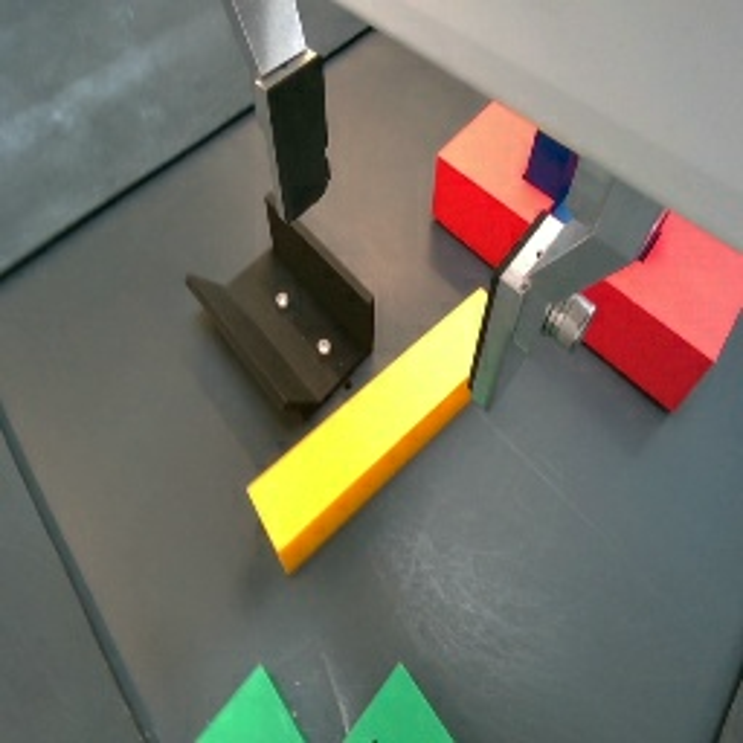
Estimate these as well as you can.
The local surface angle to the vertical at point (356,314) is 1 deg.
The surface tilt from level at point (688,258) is 1 deg.
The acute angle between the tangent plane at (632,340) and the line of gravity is 0 deg.
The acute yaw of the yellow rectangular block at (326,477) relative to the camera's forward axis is 51 deg.
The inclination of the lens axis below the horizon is 56 deg.
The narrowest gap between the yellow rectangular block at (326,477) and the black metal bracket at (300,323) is 0.02 meters.
